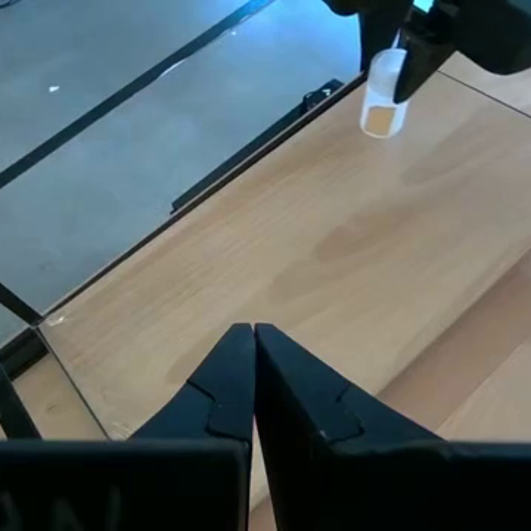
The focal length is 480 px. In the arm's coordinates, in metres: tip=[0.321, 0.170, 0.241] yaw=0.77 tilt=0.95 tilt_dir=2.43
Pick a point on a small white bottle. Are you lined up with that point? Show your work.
Small white bottle: pixel (384, 112)
Where the gripper would land if lowered straight down: (268, 496)
Offset right in the picture: about 0.106 m
Offset up in the picture: about 0.255 m
Picture right, in the arm's axes = (cos(yaw), sin(yaw)) = (cos(0.77), sin(0.77)) = (0.718, 0.696)
Picture up, in the arm's axes = (-sin(yaw), cos(yaw)) = (-0.696, 0.718)
Move = offset right * picture right + offset up * picture up = 0.106 * (0.718, 0.696) + 0.255 * (-0.696, 0.718) = (-0.101, 0.257) m
New position = tip + move = (0.321, 0.170) + (-0.101, 0.257) = (0.220, 0.427) m
Length of the move = sqrt((-0.101)^2 + 0.257^2) = 0.276 m
Lined up (within 0.02 m)? 0.276 >= 0.02, so no
